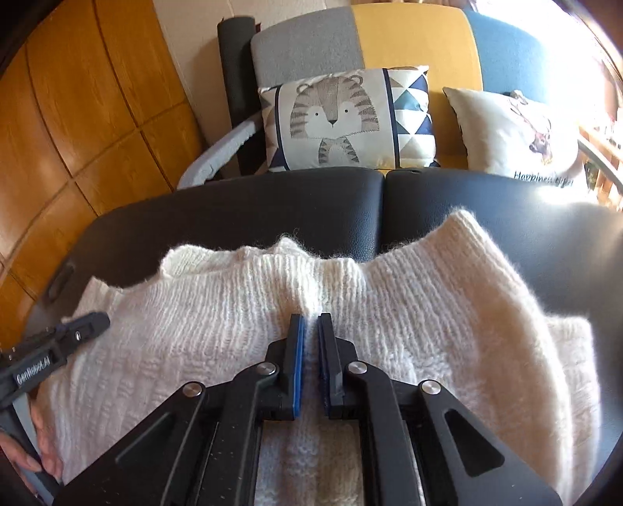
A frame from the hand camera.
Would pixel (504, 297) be farther from the viewpoint than pixel (188, 345)? (Y/N)
=> N
What is the direct line distance between pixel (165, 241) and pixel (139, 303)? No need to be exact.
=> I get 15 cm.
depth of pixel (139, 303)
No need to be exact.
=> Estimated at 16 cm.
